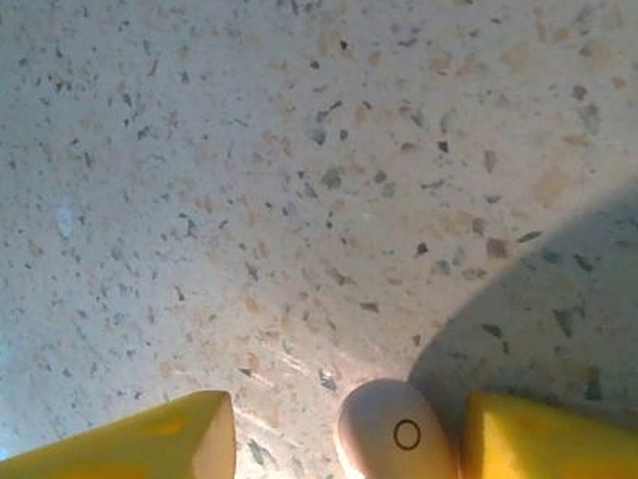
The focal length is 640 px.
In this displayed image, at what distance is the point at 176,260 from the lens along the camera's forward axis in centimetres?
13.2

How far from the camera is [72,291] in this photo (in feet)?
0.525

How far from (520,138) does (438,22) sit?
2.0 cm

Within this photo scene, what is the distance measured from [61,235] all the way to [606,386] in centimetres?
12.7

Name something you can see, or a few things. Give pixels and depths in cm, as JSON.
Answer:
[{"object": "earbud", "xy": [394, 458], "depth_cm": 9.1}, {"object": "table", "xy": [305, 114], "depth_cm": 10.3}]

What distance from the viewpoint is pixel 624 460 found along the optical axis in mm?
72

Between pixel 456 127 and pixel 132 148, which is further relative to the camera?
pixel 132 148

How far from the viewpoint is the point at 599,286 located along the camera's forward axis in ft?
0.261

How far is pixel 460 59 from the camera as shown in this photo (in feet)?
0.277

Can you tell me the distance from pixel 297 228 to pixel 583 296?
0.047 meters

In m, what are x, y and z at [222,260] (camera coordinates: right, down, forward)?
(-0.018, 0.004, 0.123)

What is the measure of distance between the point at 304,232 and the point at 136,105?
0.159 ft

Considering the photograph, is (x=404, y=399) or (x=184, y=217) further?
(x=184, y=217)

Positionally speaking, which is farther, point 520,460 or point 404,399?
point 404,399

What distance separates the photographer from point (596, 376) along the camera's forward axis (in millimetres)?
82

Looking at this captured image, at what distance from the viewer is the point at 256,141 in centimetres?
11.1

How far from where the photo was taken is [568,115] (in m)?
0.077

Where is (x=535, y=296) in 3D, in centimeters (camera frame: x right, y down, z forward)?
(2.9, 0.7, 8.5)
